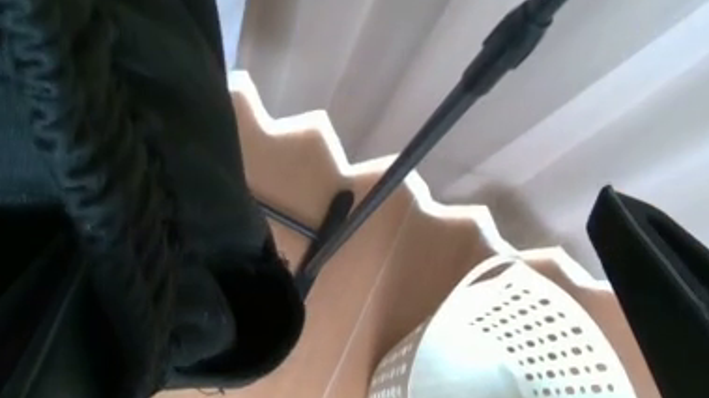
the surface at 266,10 z distance from camera = 99.4 centimetres
camera-to-surface at 547,170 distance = 107.6 centimetres
depth of the surface at 577,337 = 96.5 centimetres
relative depth the surface at 498,169 wrt the surface at 582,19 = 31.1 centimetres
true distance the surface at 270,129 to the surface at 582,19 = 65.8 centimetres
